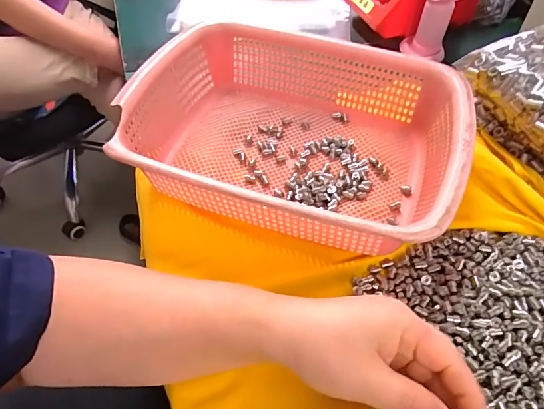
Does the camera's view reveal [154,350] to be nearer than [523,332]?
Yes

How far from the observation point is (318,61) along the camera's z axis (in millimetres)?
429

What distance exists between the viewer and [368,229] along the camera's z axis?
27.1 cm

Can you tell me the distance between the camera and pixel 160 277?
0.276m

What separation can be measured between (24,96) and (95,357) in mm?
703

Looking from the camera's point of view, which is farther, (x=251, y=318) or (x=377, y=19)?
(x=377, y=19)

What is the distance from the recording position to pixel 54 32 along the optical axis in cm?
78.8

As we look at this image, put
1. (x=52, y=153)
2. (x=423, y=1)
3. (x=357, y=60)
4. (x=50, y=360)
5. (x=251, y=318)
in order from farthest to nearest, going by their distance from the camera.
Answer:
(x=52, y=153)
(x=423, y=1)
(x=357, y=60)
(x=50, y=360)
(x=251, y=318)

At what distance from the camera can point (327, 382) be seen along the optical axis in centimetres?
21.8

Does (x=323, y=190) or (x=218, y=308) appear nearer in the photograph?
(x=218, y=308)

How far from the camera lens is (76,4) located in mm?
1006

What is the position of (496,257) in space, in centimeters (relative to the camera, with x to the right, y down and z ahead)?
(19.1, 4.5, 33.3)

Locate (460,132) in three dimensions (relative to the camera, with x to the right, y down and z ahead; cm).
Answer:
(15.5, -5.9, 32.5)

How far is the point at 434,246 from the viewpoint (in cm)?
34.4

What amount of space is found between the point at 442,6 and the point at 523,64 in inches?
7.36

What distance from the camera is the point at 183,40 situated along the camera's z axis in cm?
41.2

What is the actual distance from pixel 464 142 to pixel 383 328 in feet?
0.589

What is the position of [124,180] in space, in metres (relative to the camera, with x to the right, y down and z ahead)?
(-0.536, -0.085, 1.470)

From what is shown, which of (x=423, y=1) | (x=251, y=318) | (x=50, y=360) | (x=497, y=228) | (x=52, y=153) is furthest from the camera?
(x=52, y=153)

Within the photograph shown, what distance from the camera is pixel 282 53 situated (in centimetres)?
43.5

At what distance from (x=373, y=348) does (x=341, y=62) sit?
30.5 centimetres

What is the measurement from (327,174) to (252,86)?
0.495ft

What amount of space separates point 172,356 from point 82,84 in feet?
2.553
